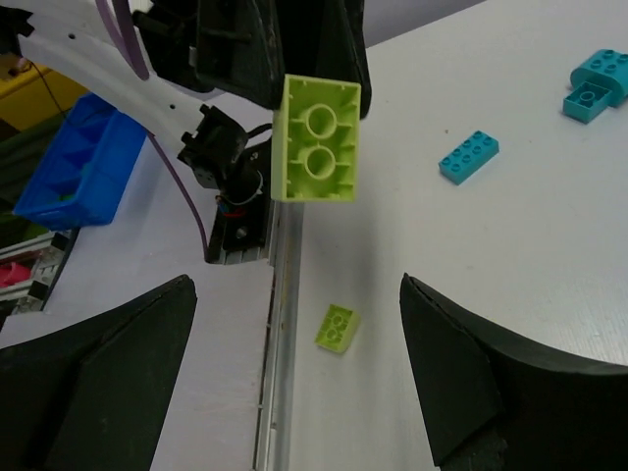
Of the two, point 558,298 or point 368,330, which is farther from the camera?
point 368,330

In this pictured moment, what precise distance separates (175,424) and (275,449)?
14.3 cm

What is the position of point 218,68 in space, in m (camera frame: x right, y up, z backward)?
(-0.048, 0.087, -0.192)

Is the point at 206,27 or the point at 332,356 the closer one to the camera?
the point at 206,27

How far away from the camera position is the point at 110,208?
2.505 ft

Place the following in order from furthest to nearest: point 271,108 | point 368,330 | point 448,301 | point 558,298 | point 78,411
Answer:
1. point 368,330
2. point 558,298
3. point 271,108
4. point 448,301
5. point 78,411

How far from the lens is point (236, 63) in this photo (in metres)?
0.182

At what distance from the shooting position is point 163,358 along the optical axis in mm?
118

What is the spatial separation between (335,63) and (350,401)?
32.5 cm

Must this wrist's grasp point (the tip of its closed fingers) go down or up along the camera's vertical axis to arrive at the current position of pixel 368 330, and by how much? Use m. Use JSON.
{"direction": "down", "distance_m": 0.080}

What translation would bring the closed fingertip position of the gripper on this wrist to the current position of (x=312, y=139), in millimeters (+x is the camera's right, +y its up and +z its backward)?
(6, 58, -7)

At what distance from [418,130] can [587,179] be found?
0.699 feet

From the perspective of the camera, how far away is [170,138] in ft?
1.574

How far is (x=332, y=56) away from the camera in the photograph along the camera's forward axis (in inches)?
7.21

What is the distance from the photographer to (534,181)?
419 millimetres

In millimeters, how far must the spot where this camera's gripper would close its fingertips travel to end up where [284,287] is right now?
352

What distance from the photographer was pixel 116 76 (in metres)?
0.437

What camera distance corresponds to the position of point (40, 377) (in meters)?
0.065

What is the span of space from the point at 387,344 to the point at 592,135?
0.320m

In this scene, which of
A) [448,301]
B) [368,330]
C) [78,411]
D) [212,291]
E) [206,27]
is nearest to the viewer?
[78,411]

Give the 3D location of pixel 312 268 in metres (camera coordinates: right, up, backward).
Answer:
(-0.002, -0.034, -0.493)

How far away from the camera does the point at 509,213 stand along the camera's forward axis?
41.3cm

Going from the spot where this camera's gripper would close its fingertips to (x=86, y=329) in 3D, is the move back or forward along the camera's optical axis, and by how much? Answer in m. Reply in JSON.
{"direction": "back", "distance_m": 0.059}

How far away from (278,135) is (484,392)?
117mm

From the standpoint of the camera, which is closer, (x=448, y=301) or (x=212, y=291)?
(x=448, y=301)

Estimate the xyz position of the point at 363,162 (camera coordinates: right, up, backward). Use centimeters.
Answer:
(7.0, 11.2, -54.5)
